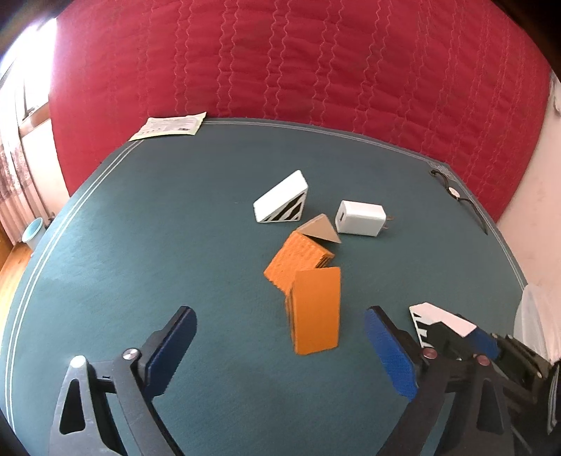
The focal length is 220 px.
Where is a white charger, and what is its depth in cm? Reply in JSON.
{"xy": [361, 218], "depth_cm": 18.8}
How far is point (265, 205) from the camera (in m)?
0.204
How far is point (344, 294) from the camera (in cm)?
16.3
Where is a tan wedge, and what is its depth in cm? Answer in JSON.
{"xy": [321, 230], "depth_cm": 17.2}
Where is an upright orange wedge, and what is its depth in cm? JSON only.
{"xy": [316, 310], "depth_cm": 12.8}
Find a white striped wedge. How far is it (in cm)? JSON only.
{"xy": [281, 203], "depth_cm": 19.2}
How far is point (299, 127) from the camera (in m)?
0.391
